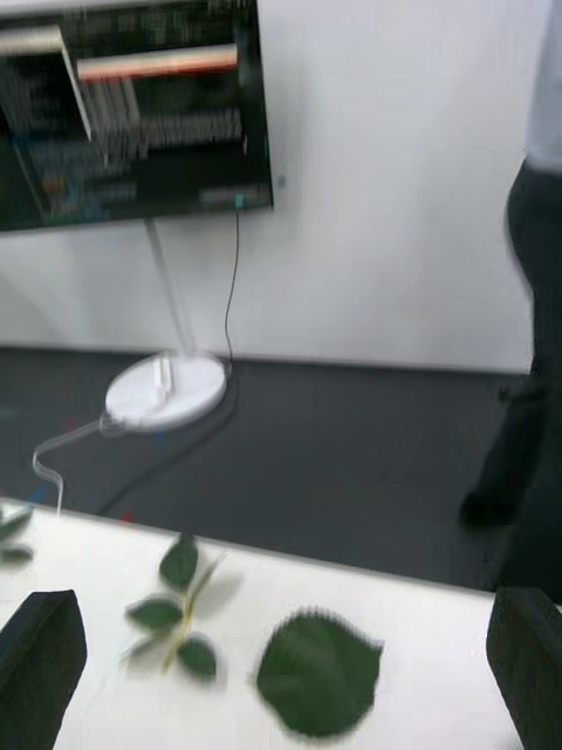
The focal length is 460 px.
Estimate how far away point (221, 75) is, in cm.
137.5
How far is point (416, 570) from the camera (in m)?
1.274
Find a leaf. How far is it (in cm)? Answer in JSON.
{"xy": [313, 675], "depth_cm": 35.5}
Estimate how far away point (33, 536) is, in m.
0.537
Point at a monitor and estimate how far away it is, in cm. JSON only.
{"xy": [82, 113], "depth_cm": 143.3}
